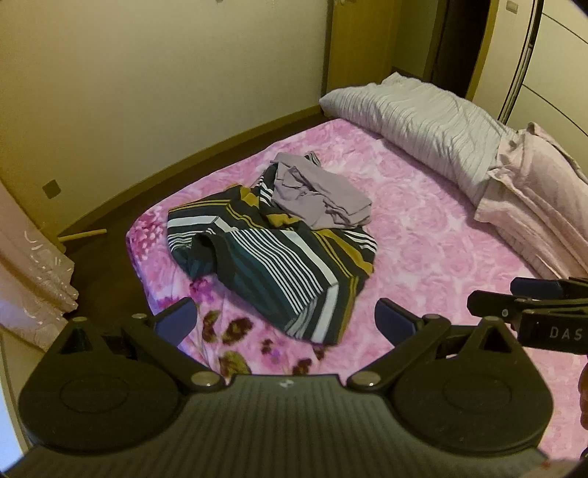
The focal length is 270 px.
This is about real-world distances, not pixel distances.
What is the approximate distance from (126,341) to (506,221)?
81.3 centimetres

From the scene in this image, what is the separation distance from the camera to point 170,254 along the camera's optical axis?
0.528 metres

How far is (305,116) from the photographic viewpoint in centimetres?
200.3

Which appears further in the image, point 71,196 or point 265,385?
point 71,196

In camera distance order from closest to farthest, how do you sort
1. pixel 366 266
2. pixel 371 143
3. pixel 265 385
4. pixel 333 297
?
pixel 265 385, pixel 333 297, pixel 366 266, pixel 371 143

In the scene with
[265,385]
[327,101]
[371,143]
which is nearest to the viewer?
[265,385]

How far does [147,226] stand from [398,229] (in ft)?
1.976

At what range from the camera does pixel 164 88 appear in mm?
1210

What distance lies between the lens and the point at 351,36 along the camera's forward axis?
1.619m

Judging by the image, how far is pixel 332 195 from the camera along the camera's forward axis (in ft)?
1.976

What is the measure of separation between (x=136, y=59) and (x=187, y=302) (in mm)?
1441

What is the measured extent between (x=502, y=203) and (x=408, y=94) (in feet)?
1.950

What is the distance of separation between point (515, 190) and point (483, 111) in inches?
26.98

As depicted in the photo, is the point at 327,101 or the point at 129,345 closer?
the point at 129,345

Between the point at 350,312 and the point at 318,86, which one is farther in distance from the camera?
the point at 318,86

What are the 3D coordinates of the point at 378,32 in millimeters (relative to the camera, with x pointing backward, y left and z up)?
(-1727, -750, 1675)

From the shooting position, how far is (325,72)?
1.866m

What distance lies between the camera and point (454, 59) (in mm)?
2455

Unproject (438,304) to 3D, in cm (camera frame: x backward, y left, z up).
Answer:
(-50.5, -32.1, -15.3)

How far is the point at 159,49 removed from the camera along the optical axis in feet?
3.400

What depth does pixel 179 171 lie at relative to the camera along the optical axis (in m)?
1.578

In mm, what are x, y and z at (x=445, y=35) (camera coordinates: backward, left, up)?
(-2354, -2012, 2535)

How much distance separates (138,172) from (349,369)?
1538 mm
